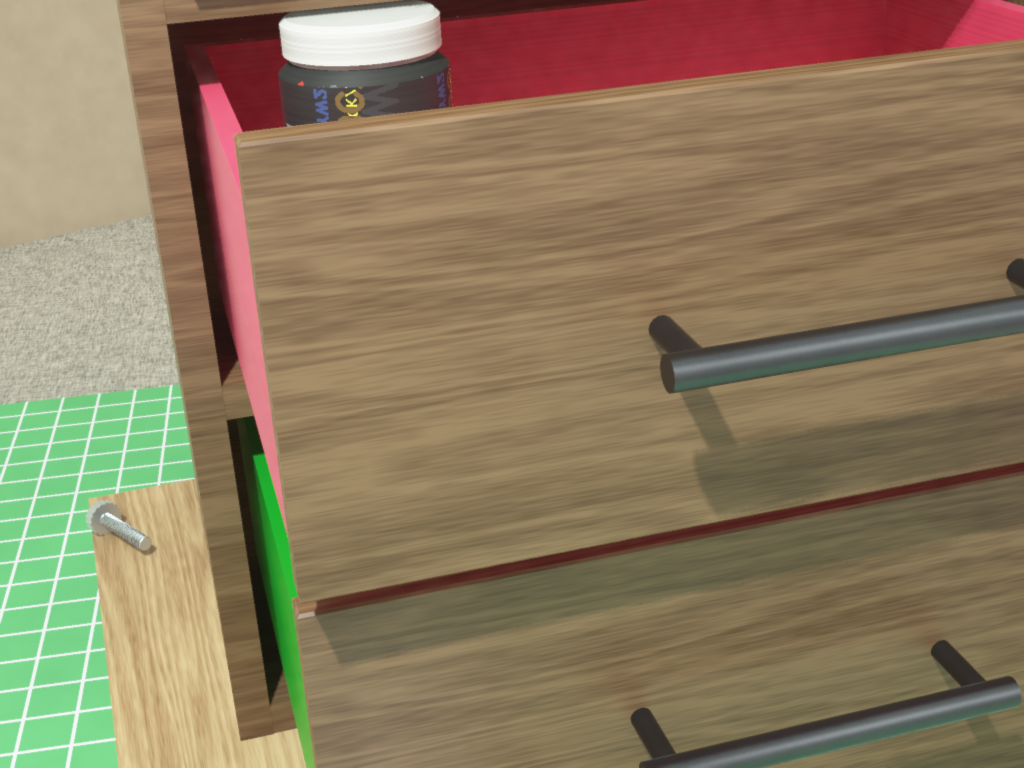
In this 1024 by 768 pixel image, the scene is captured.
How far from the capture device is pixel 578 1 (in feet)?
2.635

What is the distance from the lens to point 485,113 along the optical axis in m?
0.369

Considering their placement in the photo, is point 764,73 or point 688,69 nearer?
point 764,73

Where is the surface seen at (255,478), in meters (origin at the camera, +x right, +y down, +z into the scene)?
(-0.110, 0.040, 0.607)

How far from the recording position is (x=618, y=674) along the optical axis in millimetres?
482

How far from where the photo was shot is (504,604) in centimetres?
45.8

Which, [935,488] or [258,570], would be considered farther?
[258,570]

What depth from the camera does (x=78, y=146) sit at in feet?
11.154

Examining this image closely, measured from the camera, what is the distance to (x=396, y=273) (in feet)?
1.243

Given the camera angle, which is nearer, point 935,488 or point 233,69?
point 935,488

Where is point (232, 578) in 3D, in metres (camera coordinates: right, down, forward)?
(-0.116, 0.081, 0.591)

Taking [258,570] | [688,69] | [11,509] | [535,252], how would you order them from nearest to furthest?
1. [535,252]
2. [688,69]
3. [258,570]
4. [11,509]

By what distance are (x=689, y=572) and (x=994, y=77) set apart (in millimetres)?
183

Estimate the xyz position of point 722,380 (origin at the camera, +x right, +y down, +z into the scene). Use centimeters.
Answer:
(5.6, -0.1, 37.9)

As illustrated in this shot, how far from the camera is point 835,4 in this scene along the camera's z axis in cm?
67.1

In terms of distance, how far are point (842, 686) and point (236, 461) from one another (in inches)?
16.95

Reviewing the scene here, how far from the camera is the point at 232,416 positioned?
562 millimetres

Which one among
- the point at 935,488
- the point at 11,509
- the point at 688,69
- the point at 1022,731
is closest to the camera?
the point at 935,488

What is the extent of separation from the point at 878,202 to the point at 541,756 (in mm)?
218

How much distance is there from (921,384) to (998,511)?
86mm

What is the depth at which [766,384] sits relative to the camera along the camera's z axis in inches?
16.76

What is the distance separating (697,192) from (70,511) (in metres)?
0.539

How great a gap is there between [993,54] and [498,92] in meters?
0.282
